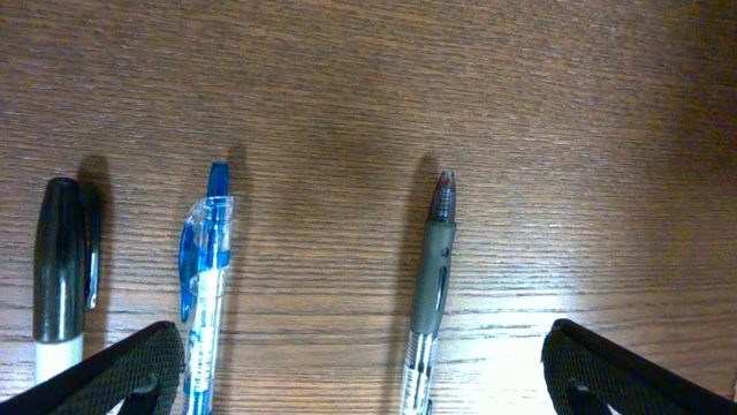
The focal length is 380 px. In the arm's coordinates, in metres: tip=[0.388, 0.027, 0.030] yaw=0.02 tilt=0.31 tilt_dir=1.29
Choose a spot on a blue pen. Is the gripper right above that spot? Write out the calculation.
Blue pen: pixel (204, 277)
Spot straight below the gripper: (356, 284)
Error right in the picture ≈ -0.049 m
Error up in the picture ≈ 0.008 m
Picture right, in the arm's axes = (cos(yaw), sin(yaw)) = (cos(0.02), sin(0.02)) = (1.000, 0.020)
Picture up, in the arm's axes = (-sin(yaw), cos(yaw)) = (-0.020, 1.000)
Move = error right × picture right + error up × picture up = -0.049 × (1.000, 0.020) + 0.008 × (-0.020, 1.000) = (-0.049, 0.007) m
Target = tip + move = (0.388, 0.027) + (-0.049, 0.007) = (0.339, 0.034) m
Length of the move = √((-0.049)² + 0.007²) = 0.049 m
Lined up (within 0.02 m)? 0.049 ≥ 0.02, so no
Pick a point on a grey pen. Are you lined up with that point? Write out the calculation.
Grey pen: pixel (434, 271)
Spot straight below the gripper: (356, 284)
Error right in the picture ≈ 0.025 m
Error up in the picture ≈ 0.008 m
Picture right, in the arm's axes = (cos(yaw), sin(yaw)) = (cos(0.02), sin(0.02)) = (1.000, 0.020)
Picture up, in the arm's axes = (-sin(yaw), cos(yaw)) = (-0.020, 1.000)
Move = error right × picture right + error up × picture up = 0.025 × (1.000, 0.020) + 0.008 × (-0.020, 1.000) = (0.025, 0.009) m
Target = tip + move = (0.388, 0.027) + (0.025, 0.009) = (0.413, 0.036) m
Length of the move = √(0.025² + 0.009²) = 0.027 m
Lined up (within 0.02 m)? 0.027 ≥ 0.02, so no
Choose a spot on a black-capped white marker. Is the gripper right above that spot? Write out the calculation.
Black-capped white marker: pixel (57, 271)
Spot straight below the gripper: (356, 284)
Error right in the picture ≈ -0.090 m
Error up in the picture ≈ 0.012 m
Picture right, in the arm's axes = (cos(yaw), sin(yaw)) = (cos(0.02), sin(0.02)) = (1.000, 0.020)
Picture up, in the arm's axes = (-sin(yaw), cos(yaw)) = (-0.020, 1.000)
Move = error right × picture right + error up × picture up = -0.090 × (1.000, 0.020) + 0.012 × (-0.020, 1.000) = (-0.090, 0.010) m
Target = tip + move = (0.388, 0.027) + (-0.090, 0.010) = (0.298, 0.037) m
Length of the move = √((-0.090)² + 0.010²) = 0.091 m
Lined up (within 0.02 m)? 0.091 ≥ 0.02, so no
